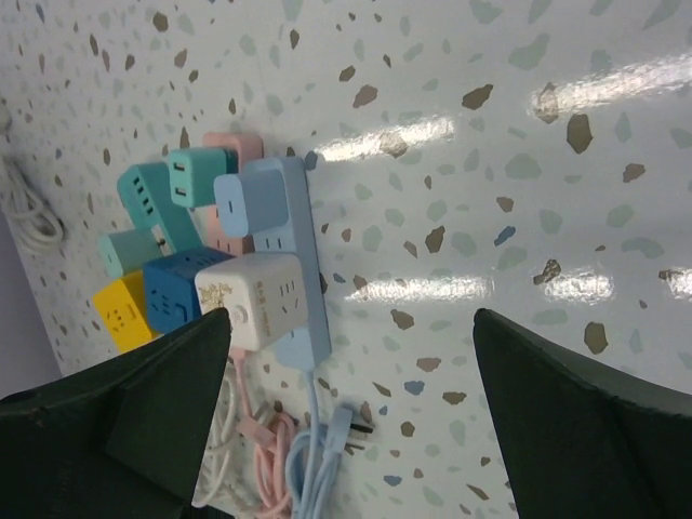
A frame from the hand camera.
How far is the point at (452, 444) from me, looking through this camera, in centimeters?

32.9 centimeters.

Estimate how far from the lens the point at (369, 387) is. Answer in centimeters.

35.8 centimeters.

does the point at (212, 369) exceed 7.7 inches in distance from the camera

No.

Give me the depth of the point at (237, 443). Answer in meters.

0.485 meters.

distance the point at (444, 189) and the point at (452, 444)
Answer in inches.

7.7 inches.

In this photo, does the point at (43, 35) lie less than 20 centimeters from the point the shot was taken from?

No.

